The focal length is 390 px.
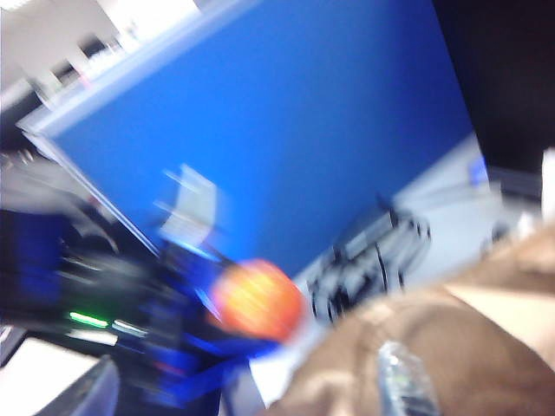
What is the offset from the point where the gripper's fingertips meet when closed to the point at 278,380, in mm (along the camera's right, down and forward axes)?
(4, 218, 483)

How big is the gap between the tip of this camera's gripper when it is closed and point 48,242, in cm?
20.7

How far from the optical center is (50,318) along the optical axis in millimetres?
266

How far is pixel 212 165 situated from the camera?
0.585 metres

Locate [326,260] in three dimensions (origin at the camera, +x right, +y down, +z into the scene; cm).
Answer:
(7.9, 9.6, 70.3)

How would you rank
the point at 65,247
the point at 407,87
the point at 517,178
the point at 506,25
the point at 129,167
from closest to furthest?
1. the point at 65,247
2. the point at 506,25
3. the point at 517,178
4. the point at 129,167
5. the point at 407,87

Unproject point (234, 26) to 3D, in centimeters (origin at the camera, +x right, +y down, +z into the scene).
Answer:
(-6.5, -24.4, 53.5)

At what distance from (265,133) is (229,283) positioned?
33.6cm

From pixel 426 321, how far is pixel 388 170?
53.3 centimetres

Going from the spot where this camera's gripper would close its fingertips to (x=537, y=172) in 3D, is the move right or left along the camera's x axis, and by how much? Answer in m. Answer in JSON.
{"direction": "right", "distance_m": 0.272}

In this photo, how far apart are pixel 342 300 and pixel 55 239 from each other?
0.450 metres

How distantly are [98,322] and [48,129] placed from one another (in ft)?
1.025

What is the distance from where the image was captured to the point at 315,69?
59.9cm

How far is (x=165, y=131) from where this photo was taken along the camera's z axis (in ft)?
1.780

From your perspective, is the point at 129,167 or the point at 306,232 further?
the point at 306,232

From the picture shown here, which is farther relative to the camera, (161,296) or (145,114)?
(145,114)

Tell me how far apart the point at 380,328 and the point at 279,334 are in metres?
0.098

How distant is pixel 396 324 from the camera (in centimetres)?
21.9

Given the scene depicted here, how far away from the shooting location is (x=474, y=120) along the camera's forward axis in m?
0.426

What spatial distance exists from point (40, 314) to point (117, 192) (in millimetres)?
304

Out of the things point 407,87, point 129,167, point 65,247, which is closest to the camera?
point 65,247

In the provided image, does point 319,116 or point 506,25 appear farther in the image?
point 319,116

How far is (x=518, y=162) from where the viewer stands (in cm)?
42.0

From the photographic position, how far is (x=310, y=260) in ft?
2.356

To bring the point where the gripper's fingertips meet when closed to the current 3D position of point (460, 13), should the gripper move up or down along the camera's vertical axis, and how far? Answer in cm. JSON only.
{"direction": "up", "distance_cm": 21.0}

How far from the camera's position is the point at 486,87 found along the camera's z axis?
387 millimetres

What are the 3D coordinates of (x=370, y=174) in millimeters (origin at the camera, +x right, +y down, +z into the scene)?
(158, -57, 704)
